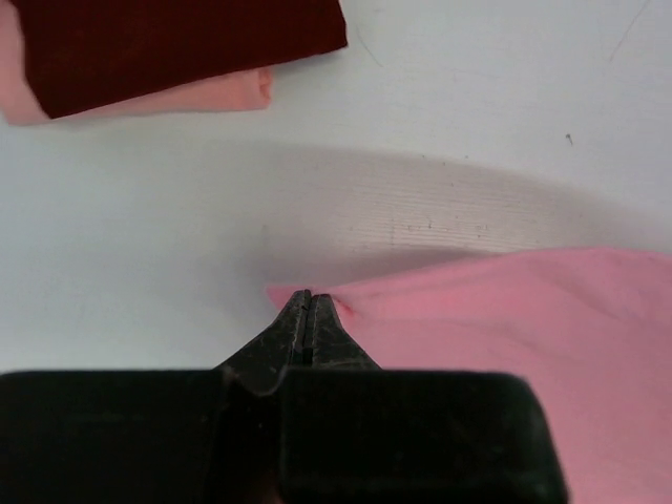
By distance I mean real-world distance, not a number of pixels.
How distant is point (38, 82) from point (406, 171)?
11.26 inches

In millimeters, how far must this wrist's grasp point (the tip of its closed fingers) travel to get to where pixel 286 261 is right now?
211

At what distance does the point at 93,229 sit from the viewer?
0.359 meters

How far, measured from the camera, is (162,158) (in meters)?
0.356

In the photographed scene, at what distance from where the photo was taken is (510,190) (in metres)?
0.352

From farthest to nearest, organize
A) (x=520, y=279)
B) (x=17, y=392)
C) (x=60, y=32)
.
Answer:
(x=520, y=279), (x=60, y=32), (x=17, y=392)

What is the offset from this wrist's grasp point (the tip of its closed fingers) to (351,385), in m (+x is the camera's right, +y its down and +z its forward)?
(0.007, -0.006, -0.115)

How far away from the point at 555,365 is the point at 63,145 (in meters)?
0.464

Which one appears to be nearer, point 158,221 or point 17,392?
point 17,392

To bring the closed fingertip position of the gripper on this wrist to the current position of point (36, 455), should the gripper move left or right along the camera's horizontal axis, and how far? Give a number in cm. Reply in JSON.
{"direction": "left", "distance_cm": 1.7}

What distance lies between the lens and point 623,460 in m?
0.349

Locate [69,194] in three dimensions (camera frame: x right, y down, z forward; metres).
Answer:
(-0.227, -0.054, 0.358)

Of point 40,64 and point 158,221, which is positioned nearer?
point 40,64

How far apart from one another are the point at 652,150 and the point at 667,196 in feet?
0.137

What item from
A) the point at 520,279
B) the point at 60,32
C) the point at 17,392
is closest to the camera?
the point at 17,392

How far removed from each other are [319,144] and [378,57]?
0.089 meters

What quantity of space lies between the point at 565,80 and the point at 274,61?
24.6 cm

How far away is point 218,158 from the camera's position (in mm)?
355

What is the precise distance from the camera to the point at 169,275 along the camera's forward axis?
36.0 centimetres

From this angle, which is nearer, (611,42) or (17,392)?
(17,392)

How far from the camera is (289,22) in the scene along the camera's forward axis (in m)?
0.300

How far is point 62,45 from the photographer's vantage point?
0.941 ft

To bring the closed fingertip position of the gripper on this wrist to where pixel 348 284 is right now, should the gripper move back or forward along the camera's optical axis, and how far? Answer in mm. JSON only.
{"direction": "forward", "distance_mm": 207}

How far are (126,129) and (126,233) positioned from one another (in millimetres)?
90

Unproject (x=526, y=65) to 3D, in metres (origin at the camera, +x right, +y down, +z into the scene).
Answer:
(0.169, -0.162, 0.348)

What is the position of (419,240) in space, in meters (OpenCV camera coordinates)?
(0.079, -0.013, 0.355)

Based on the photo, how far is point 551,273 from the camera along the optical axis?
34.6 centimetres
